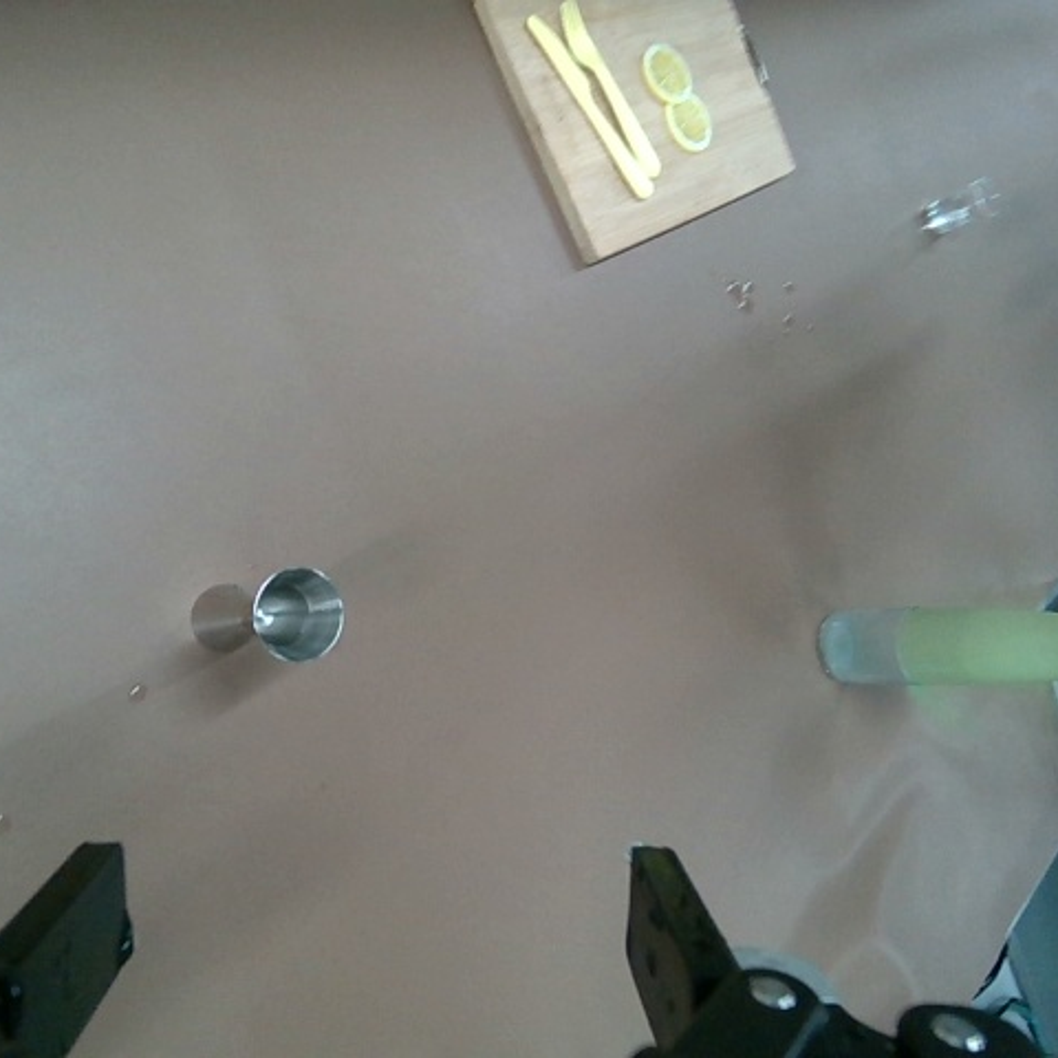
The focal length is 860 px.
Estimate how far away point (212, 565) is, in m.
0.52
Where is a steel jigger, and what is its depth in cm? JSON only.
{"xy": [285, 616], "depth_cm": 43.0}
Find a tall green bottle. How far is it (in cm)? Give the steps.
Location: (968, 646)
Edges: (966, 609), (966, 684)
Size in pixels = 684 - 609 = 75 px
Real size ~ 6.4 cm
Distance = focal length * real size / size in pixels = 860 * 6.4 / 75 = 73.4 cm
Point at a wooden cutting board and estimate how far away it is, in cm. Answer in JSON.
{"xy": [724, 144], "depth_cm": 81.1}
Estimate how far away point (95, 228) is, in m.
0.50
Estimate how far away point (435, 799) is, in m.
0.58
